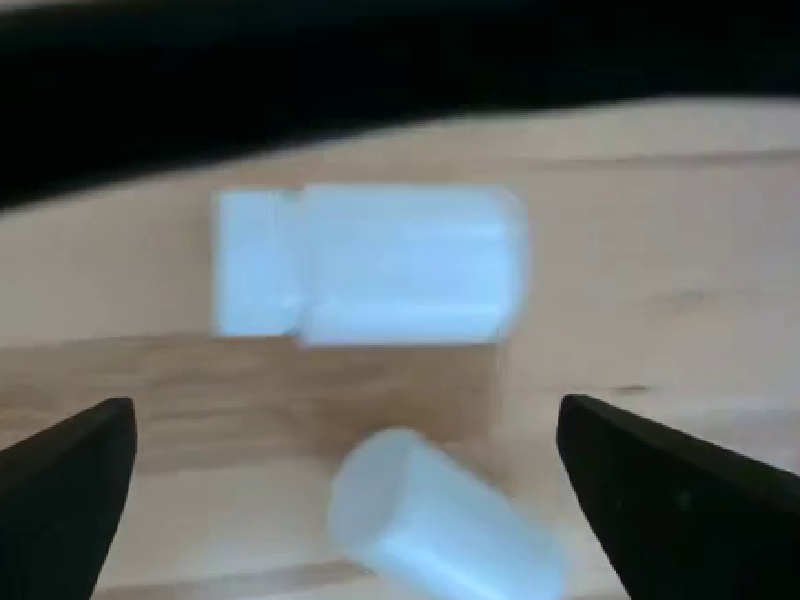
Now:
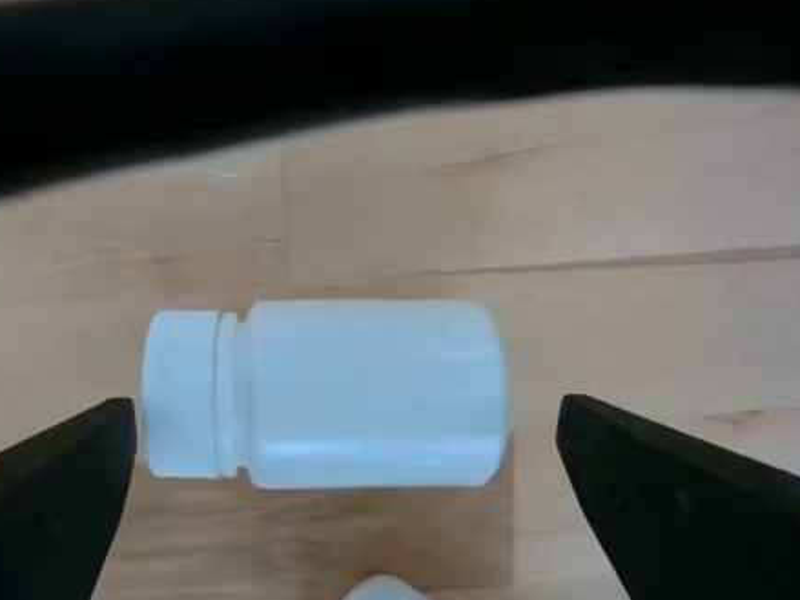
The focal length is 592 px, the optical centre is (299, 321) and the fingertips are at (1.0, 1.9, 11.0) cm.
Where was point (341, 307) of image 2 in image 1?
[381, 190]
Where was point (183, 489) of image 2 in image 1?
[220, 357]
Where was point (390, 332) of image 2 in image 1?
[424, 212]
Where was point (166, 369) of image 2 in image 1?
[234, 241]
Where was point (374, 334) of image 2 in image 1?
[410, 213]
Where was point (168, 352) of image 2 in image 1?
[235, 227]
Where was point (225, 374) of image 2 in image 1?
[284, 244]
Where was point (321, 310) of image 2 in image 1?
[365, 192]
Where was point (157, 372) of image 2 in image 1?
[227, 244]
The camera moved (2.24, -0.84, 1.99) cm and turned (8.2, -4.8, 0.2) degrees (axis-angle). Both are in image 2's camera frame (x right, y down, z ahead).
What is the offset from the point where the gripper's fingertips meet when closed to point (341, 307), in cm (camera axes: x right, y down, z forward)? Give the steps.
In image 1: (381, 190)
Lens distortion: small
Corrected for the turn = (381, 190) rotated by (-8.2, 4.8, -0.2) degrees = (430, 275)
Parallax in x = 430 - 341 = 89 px
Pixels from centre = 430 - 299 = 131 px
Depth = (focal length * move right - pixels from centre * move ahead) / parallax = (592 * 2.24 - 131 * 1.99) / 89 = (1326.08 - 260.69) / 89 = 1065.39 / 89 = 12.0 cm
Right of the camera = (x - centre x) * depth / focal length = (341 - 299) * 12.0 / 592 = 0.9 cm
Down from the camera = (y - centre y) * depth / focal length = (307 - 321) * 12.0 / 592 = -0.3 cm
From the fingertips = (right, down, depth) - fingertips = (0.9, -0.3, 12.0) - (1.0, 1.9, 11.0) = (-0.1, -2.2, 1.0) cm
Between the fingers? no
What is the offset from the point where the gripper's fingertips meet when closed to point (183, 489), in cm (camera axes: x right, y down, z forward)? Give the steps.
In image 1: (220, 357)
Lens distortion: small
Corrected for the turn = (220, 357) rotated by (-8.2, 4.8, -0.2) degrees = (269, 443)
Parallax in x = 269 - 183 = 86 px
Pixels from centre = 269 - 299 = -30 px
Depth = (focal length * move right - pixels from centre * move ahead) / parallax = (592 * 2.24 - (-30) * 1.99) / 86 = (1326.08 - (-59.7)) / 86 = 1385.78 / 86 = 16.1 cm
Right of the camera = (x - centre x) * depth / focal length = (183 - 299) * 16.1 / 592 = -3.2 cm
Down from the camera = (y - centre y) * depth / focal length = (489 - 321) * 16.1 / 592 = 4.6 cm
From the fingertips = (right, down, depth) - fingertips = (-3.2, 4.6, 16.1) - (1.0, 1.9, 11.0) = (-4.2, 2.7, 5.1) cm
Between the fingers? no
